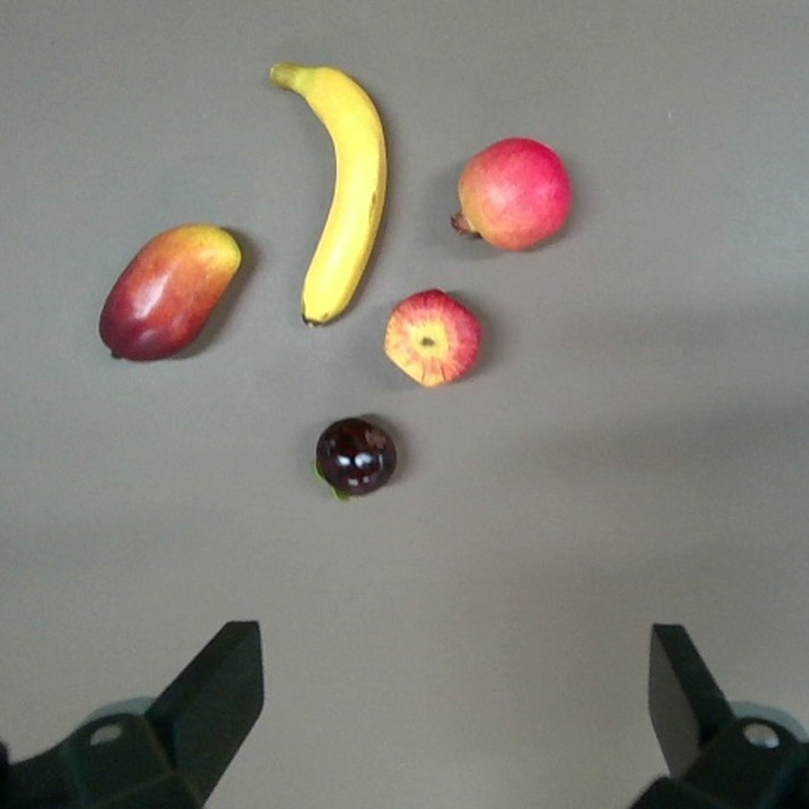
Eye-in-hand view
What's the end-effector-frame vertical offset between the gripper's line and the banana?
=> Up: 19.1cm.
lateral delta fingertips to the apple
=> Left: 3.5cm.
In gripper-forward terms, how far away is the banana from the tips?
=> Around 32.2cm.
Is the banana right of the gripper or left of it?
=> Left.
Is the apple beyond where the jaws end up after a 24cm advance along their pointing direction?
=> Yes.
